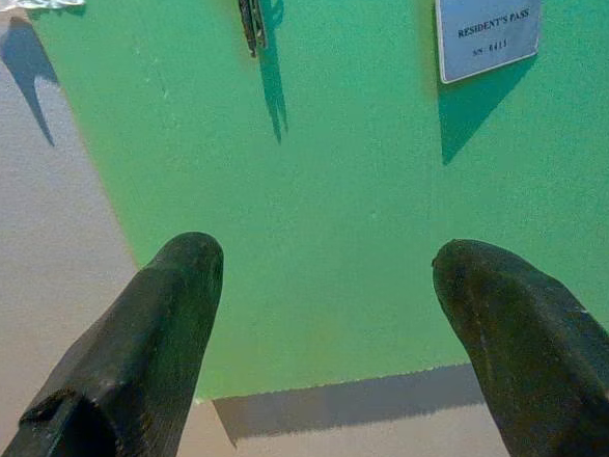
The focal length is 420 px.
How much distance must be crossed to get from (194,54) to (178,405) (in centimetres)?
13.5

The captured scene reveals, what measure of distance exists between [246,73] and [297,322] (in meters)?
0.13

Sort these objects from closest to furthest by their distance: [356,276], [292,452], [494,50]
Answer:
[494,50], [356,276], [292,452]

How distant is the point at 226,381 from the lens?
25.6 cm

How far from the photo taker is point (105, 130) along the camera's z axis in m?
0.18

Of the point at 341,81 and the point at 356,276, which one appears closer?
the point at 341,81

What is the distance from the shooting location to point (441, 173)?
19.4 centimetres

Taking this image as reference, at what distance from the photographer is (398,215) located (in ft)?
0.67

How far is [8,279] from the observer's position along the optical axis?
0.23 m

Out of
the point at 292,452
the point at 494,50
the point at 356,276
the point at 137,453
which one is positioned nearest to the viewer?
the point at 137,453

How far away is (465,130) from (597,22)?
0.06 metres

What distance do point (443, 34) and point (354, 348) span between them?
0.17 meters

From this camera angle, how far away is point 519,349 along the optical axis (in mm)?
71

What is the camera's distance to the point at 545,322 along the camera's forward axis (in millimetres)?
66

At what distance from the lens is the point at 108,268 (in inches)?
8.88

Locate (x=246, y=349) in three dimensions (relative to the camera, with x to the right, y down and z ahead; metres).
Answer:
(-0.033, 0.069, 0.243)

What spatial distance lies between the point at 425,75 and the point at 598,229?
125 mm

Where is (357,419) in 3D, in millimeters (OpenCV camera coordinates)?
(38, 137, 308)

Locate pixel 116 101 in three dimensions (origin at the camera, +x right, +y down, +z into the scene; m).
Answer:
(-0.077, -0.052, 0.172)

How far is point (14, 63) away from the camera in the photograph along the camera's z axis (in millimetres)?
173

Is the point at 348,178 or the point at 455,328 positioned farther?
the point at 348,178

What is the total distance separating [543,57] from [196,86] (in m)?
0.14

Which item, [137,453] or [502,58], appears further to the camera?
[502,58]
